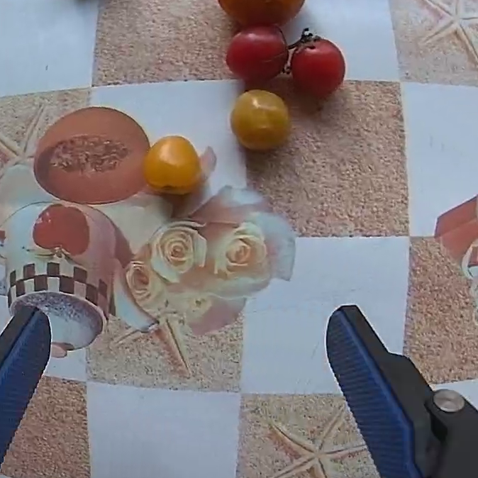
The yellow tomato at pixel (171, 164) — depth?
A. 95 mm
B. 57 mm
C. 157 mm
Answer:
C
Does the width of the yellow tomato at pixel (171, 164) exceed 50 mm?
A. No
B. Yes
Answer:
A
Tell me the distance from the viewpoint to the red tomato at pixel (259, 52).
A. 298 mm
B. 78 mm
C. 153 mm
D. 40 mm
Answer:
C
